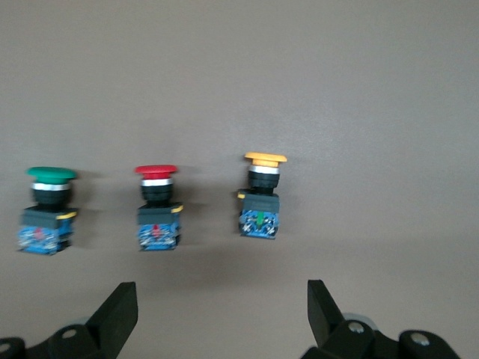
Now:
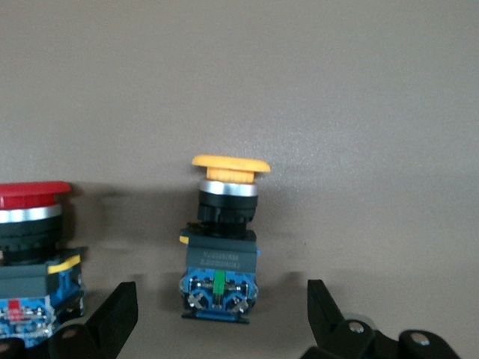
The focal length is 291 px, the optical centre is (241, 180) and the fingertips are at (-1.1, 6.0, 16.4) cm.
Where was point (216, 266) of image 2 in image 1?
[258, 209]
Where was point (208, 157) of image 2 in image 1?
[254, 153]
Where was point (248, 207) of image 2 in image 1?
[274, 179]
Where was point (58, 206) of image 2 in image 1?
[171, 179]
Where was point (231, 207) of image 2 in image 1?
[266, 179]
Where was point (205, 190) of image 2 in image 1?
[252, 170]
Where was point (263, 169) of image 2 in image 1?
[283, 160]
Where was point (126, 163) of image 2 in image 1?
[205, 155]
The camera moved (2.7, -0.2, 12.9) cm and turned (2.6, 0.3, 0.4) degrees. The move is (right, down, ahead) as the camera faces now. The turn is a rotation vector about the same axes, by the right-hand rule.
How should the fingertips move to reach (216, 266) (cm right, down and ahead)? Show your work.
Same point in image 1: (258, 209)
Lens distortion: small
With the camera's turn undone = (258, 209) rotated by (-2.6, -0.3, -0.4) degrees = (257, 222)
Disparity in y = 222 − 266 = -44 px
Pixels from centre = 222 − 180 = 42 px
Depth = (focal length × move down − pixels from centre × move ahead) / disparity = (291 × (-0.2) − 42 × 12.9) / (-44) = (-58.2 − 541.8) / (-44) = -600 / (-44) = 13.6 cm
Right of the camera = (x − centre x) × depth / focal length = (216 − 241) × 13.6 / 291 = -1.2 cm
Down from the camera = (y − centre y) × depth / focal length = (266 − 180) × 13.6 / 291 = 4.0 cm
Offset = (right, down, depth) − fingertips = (-1.2, 4.0, 13.6) − (-1.1, 6.0, 16.4) = (-0.1, -2.0, -2.8) cm
If I closed now, would that point be between the fingertips? no
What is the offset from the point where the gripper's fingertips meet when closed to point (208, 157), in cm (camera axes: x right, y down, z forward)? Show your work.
Same point in image 1: (254, 153)
Lens distortion: small
With the camera's turn undone = (254, 153) rotated by (-2.6, -0.3, -0.4) degrees = (252, 166)
Disparity in x = 252 − 208 = 44 px
Pixels from centre = 252 − 241 = 11 px
Depth = (focal length × move right − pixels from centre × move ahead) / disparity = (291 × 2.7 − 11 × 12.9) / 44 = (785.7 − 141.9) / 44 = 643.8 / 44 = 14.6 cm
Right of the camera = (x − centre x) × depth / focal length = (208 − 241) × 14.6 / 291 = -1.7 cm
Down from the camera = (y − centre y) × depth / focal length = (157 − 180) × 14.6 / 291 = -1.2 cm
Offset = (right, down, depth) − fingertips = (-1.7, -1.2, 14.6) − (-1.1, 6.0, 16.4) = (-0.6, -7.2, -1.8) cm
If I closed now, would that point be between the fingertips? no
